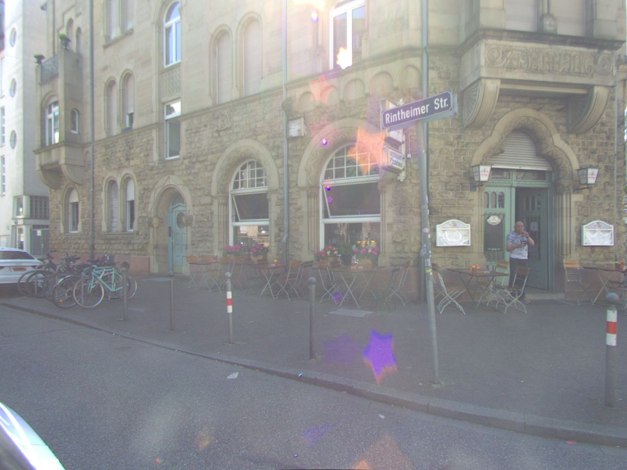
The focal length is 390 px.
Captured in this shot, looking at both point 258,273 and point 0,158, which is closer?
point 258,273

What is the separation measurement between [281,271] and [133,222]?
902 centimetres

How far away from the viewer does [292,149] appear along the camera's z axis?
33.9 ft

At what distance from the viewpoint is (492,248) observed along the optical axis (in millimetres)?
8789

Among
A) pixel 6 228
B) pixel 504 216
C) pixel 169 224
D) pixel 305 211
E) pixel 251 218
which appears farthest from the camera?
pixel 6 228

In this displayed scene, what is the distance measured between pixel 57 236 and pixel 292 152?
47.3ft

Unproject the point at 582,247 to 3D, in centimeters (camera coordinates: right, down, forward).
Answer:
(601, 27, 849)

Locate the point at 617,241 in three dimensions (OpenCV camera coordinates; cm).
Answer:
(686, 13, 855)

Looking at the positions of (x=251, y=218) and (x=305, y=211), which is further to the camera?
(x=251, y=218)

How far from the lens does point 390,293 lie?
336 inches

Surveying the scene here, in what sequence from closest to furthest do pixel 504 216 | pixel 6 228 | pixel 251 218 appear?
1. pixel 504 216
2. pixel 251 218
3. pixel 6 228

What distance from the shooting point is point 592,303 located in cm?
807

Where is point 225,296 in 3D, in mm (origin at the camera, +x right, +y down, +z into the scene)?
(-2129, 1447, 9608)

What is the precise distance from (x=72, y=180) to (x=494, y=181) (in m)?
16.5

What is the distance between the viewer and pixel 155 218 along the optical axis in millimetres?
14057

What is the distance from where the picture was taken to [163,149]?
14.1 metres

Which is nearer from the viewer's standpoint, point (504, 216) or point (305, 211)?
point (504, 216)

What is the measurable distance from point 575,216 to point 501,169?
1.87 metres

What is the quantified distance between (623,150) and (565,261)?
9.92 ft

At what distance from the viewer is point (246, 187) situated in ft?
40.2

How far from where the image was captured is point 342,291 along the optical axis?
914 centimetres

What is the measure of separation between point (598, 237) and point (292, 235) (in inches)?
280

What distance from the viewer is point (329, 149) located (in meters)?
9.71
